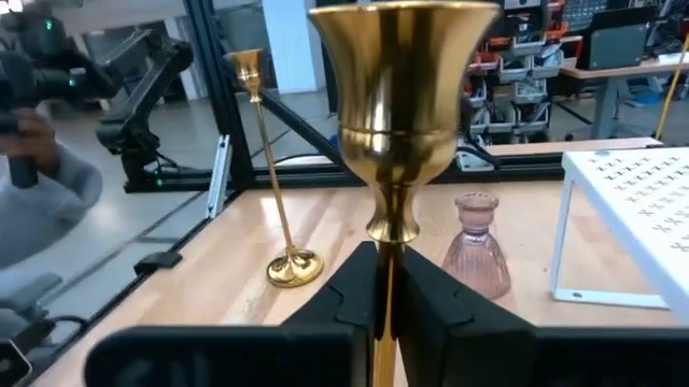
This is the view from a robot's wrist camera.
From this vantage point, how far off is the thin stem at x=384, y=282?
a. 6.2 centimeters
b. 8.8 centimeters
b.
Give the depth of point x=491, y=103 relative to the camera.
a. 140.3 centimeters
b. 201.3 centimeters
b.
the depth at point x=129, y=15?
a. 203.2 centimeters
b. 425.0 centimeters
b.
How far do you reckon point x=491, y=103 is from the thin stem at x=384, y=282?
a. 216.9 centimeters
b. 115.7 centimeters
a.
